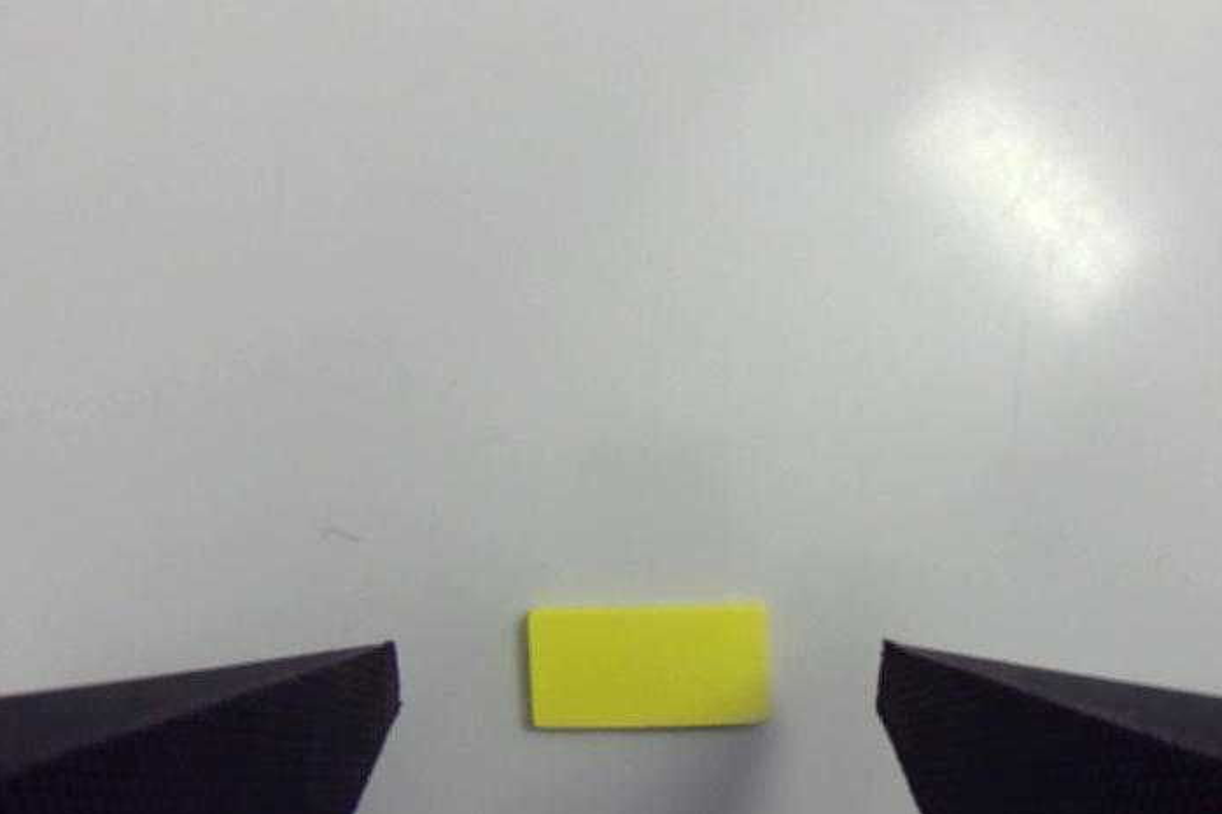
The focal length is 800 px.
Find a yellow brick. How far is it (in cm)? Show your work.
Location: (648, 666)
Endpoints: (524, 669), (769, 664)
Apparent size = √((769 - 524)² + (669 - 664)²) = 245 px
Actual size ≈ 4.3 cm
Distance from the camera = focal length · actual size / apparent size = 800 · 4.3 / 245 = 14.0 cm
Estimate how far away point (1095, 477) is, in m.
0.136
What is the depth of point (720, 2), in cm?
14.3
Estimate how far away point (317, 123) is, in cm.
14.6
